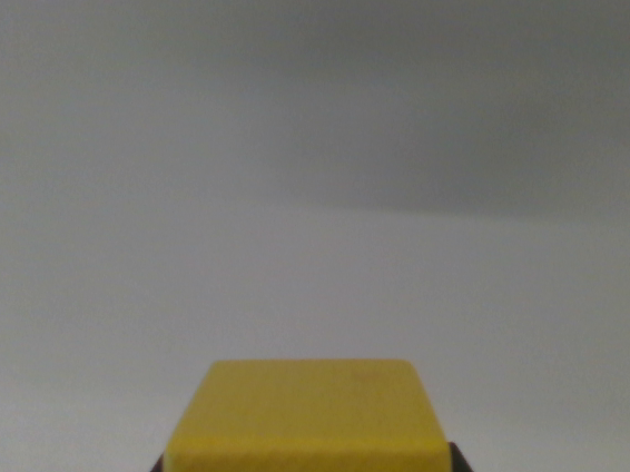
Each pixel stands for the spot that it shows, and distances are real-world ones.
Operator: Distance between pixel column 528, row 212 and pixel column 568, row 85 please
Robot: 4.9 cm.
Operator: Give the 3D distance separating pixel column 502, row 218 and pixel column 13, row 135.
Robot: 18.9 cm.
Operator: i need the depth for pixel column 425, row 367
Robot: 26.9 cm.
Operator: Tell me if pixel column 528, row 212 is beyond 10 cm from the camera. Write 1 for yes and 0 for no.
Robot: 1
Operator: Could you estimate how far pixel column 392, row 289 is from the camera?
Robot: 26.5 cm.
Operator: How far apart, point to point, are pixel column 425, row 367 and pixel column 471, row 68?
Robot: 11.6 cm.
